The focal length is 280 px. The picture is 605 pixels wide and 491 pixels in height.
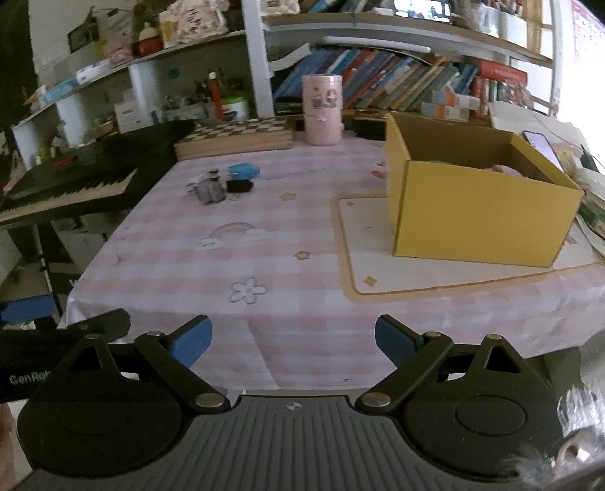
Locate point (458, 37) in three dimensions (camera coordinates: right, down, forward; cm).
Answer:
(50.5, -64.4, 55.4)

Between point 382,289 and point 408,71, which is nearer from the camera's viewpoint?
point 382,289

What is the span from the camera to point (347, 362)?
306 millimetres

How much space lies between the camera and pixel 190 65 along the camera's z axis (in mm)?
826

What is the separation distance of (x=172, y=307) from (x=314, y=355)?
0.537 feet

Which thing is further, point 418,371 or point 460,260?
point 460,260

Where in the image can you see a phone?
[541,144]

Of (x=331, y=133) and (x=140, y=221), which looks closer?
(x=140, y=221)

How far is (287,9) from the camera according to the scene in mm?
510

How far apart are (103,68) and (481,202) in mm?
1090

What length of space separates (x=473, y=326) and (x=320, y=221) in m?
0.23

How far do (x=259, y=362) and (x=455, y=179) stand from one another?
296mm

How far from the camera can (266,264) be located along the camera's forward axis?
318 mm

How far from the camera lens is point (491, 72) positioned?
1.916 feet

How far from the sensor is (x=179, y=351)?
0.307 feet

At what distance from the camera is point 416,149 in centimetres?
40.9

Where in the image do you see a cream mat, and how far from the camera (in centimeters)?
(378,264), 30.0 centimeters

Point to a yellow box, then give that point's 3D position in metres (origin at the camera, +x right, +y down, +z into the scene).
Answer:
(473, 215), at (0.187, -0.036, 0.247)

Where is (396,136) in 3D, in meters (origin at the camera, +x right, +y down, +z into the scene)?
(0.128, -0.139, 0.310)

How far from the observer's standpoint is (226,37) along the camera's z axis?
0.62m
